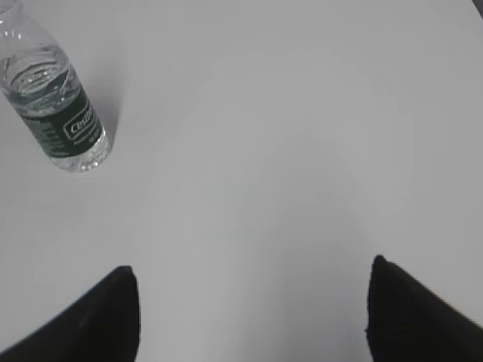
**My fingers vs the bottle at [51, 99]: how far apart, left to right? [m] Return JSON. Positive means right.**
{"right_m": -0.161}

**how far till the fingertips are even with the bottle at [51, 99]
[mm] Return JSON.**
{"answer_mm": 269}

